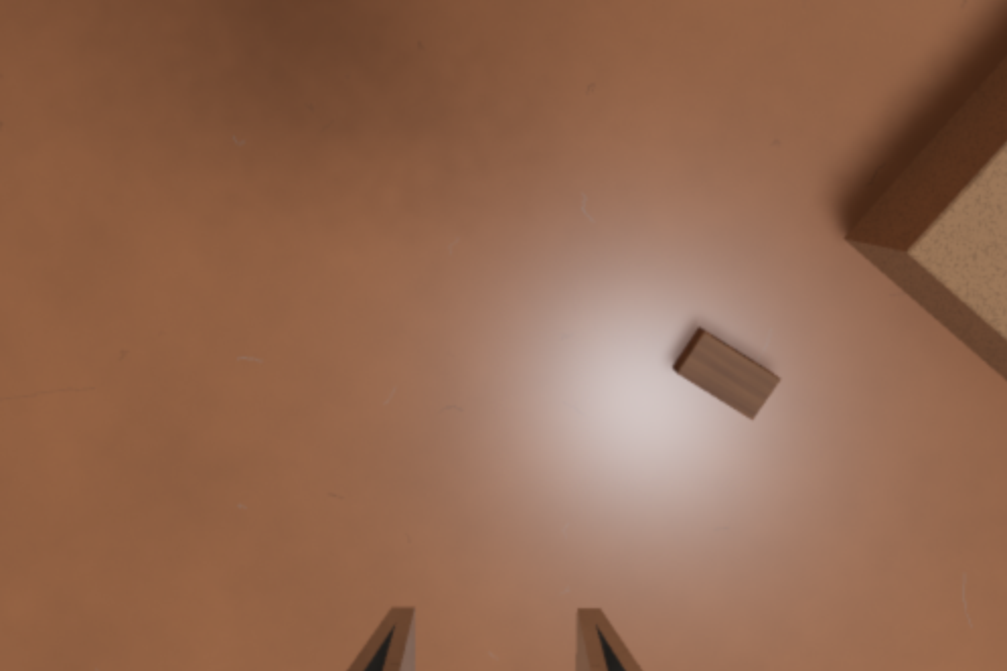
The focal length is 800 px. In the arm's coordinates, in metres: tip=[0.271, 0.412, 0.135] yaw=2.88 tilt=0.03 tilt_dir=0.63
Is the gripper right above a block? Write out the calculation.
Block: pixel (726, 374)
Going straight down, the gripper lands at: (510, 336)
Gap right in the picture ~ 0.079 m
Gap up in the picture ~ -0.011 m
Picture right, in the arm's axes = (cos(yaw), sin(yaw)) = (cos(2.88), sin(2.88)) = (-0.966, 0.259)
Picture up, in the arm's axes = (-sin(yaw), cos(yaw)) = (-0.259, -0.966)
Move = gap right * picture right + gap up * picture up = 0.079 * (-0.966, 0.259) + (-0.011) * (-0.259, -0.966) = (-0.073, 0.031) m
Target = tip + move = (0.271, 0.412) + (-0.073, 0.031) = (0.198, 0.443) m
Length of the move = sqrt((-0.073)**2 + 0.031**2) = 0.079 m
Lined up (within 0.02 m)? 0.079 >= 0.02, so no
